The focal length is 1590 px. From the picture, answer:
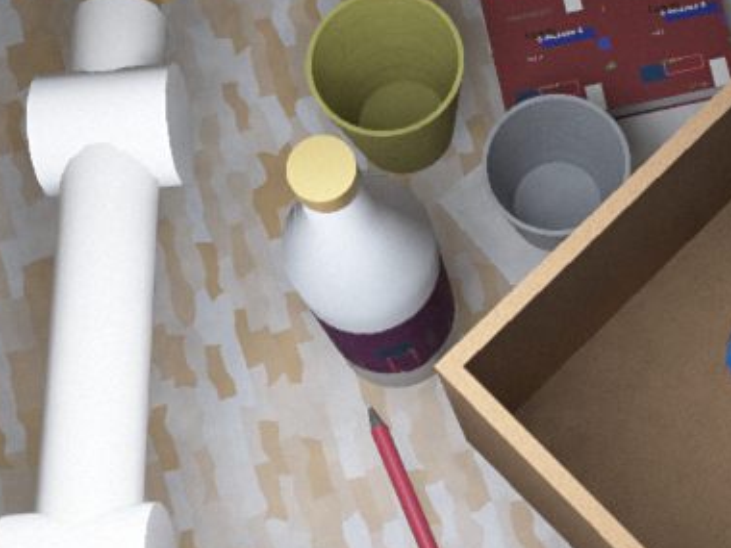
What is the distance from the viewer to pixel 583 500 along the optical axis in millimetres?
712

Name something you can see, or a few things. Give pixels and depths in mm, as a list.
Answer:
- pen (410,504): 932 mm

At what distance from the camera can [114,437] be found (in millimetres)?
726

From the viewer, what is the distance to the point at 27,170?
3.376 ft

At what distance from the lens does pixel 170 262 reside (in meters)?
1.00

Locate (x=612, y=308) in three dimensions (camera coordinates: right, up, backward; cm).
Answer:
(14.5, -2.1, -92.9)

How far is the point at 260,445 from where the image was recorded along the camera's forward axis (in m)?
0.96

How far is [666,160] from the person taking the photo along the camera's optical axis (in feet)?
2.45

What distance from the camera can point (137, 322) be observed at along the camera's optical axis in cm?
75.5

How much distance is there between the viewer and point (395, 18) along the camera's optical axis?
3.076 feet
